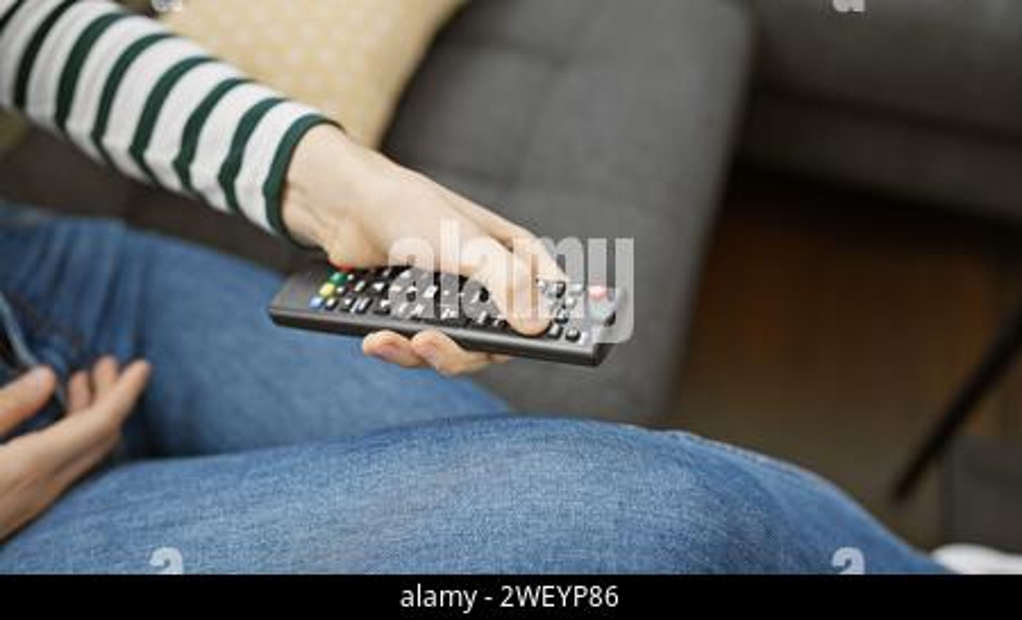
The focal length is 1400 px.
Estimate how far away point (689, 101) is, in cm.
101.0
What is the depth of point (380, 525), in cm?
77.6
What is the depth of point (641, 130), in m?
0.988
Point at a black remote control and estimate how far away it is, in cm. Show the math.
Position in the image: (448, 312)
Endpoints: (280, 294), (612, 330)
Apparent span = √((612 − 280)² + (330 − 294)²) = 334 px
True span ≈ 18.5 cm
Distance from the camera = focal length × true span / apparent span = 1400 × 18.5 / 334 = 77.5 cm
